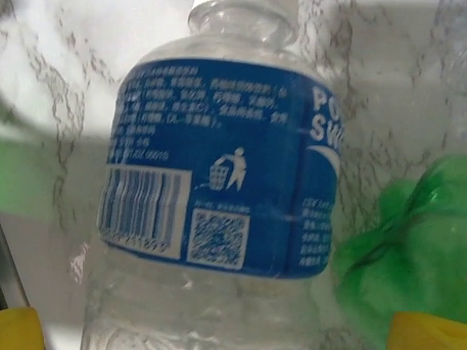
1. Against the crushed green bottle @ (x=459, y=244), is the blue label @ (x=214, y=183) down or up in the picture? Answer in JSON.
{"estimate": "up"}
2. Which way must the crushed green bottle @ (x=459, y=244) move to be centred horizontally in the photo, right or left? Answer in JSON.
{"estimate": "left"}
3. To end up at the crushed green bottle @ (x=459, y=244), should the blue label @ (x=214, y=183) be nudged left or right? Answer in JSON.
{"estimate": "right"}
